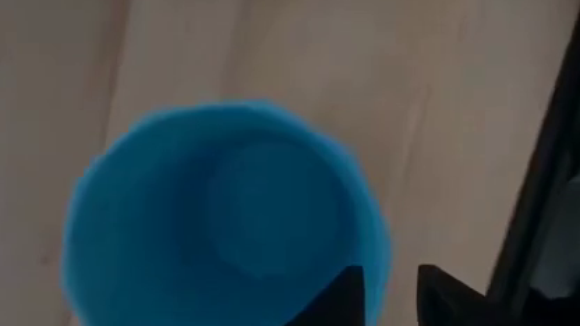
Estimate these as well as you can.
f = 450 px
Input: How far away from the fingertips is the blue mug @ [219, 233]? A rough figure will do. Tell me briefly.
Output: The blue mug @ [219, 233] sits 5 inches from the gripper's fingertips.
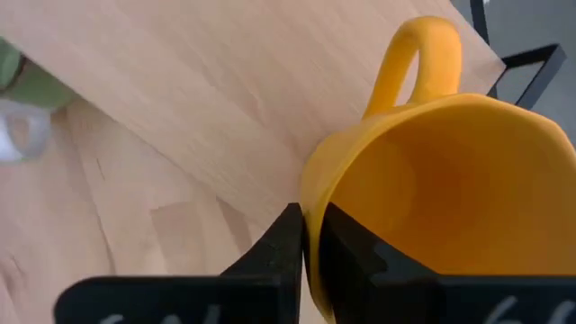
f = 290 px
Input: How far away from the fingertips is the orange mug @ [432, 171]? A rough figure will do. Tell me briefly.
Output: The orange mug @ [432, 171] sits 3 inches from the gripper's fingertips.
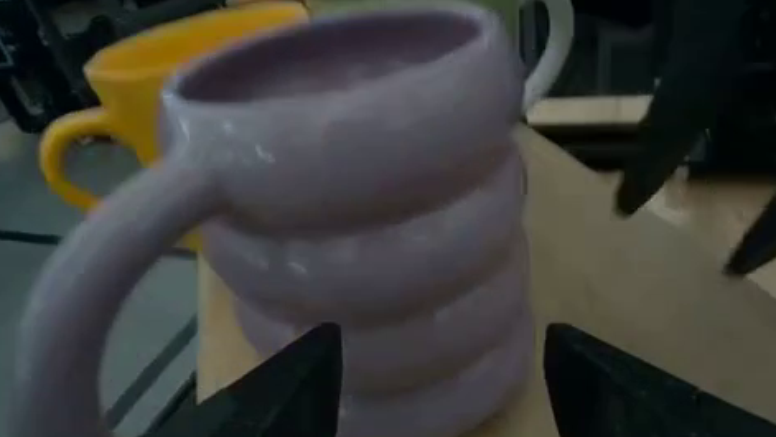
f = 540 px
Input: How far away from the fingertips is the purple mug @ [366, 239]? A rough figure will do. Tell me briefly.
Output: The purple mug @ [366, 239] sits 1 inch from the gripper's fingertips.
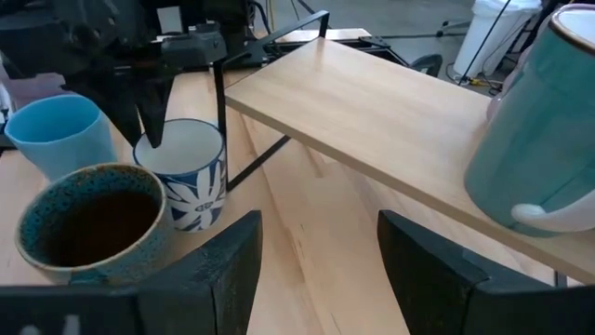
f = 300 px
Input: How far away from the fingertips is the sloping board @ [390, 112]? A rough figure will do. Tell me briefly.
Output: The sloping board @ [390, 112] sits 9 inches from the gripper's fingertips.
